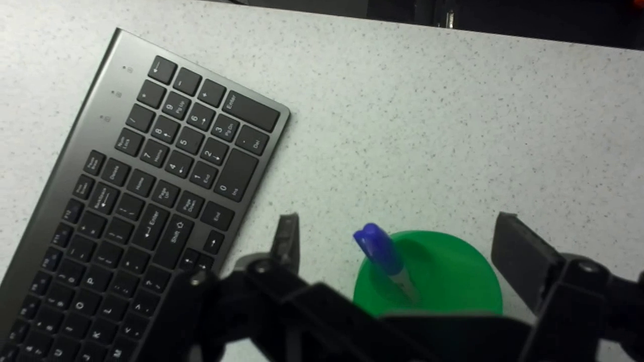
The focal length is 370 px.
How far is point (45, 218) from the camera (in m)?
0.27
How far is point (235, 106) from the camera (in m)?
0.27
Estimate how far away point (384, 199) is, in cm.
27.6
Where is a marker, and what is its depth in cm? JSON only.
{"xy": [381, 251], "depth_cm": 16.5}
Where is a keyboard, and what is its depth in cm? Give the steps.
Position in the image: (143, 198)
Edge pixels: (44, 187), (221, 268)
Size in pixels = √((221 - 44)² + (268 - 187)²) = 195 px
Physical size ≈ 14.0 cm
Depth = focal length · physical size / size in pixels = 370 · 14.0 / 195 = 26.6 cm
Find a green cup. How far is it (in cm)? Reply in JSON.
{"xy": [455, 271], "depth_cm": 19.6}
